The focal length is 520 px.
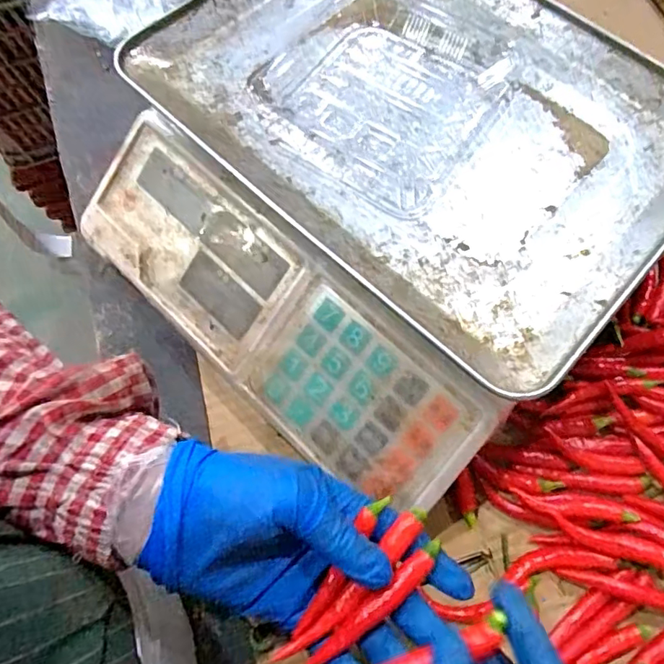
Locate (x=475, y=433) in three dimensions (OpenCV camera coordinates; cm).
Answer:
(7.9, 5.4, 28.0)

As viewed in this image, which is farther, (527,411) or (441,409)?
(527,411)

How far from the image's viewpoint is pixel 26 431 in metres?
0.241

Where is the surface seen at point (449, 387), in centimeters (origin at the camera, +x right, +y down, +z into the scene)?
(6.5, 2.9, 28.3)

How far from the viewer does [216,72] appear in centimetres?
33.8

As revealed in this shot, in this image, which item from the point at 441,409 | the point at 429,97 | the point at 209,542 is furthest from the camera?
the point at 429,97

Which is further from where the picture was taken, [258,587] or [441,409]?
[441,409]

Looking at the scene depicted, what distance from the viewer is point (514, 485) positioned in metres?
0.324

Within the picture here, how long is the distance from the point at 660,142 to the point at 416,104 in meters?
0.151

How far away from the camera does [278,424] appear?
1.116 ft

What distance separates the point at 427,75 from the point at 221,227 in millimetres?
167

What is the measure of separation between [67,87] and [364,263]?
0.387 meters

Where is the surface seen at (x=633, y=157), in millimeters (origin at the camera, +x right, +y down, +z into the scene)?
(181, -105, 289)

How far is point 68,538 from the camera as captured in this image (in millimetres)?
246

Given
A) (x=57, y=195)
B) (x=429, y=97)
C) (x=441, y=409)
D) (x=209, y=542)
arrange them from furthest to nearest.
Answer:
(x=57, y=195) → (x=429, y=97) → (x=441, y=409) → (x=209, y=542)

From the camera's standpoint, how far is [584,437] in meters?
0.326

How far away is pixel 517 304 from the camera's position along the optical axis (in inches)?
10.49

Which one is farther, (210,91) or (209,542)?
(210,91)

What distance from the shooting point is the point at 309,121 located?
320 millimetres

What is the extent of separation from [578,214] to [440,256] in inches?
3.33

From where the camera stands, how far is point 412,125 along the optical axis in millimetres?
313

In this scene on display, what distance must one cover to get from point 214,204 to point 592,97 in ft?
0.830

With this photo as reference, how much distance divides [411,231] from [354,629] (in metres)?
0.197
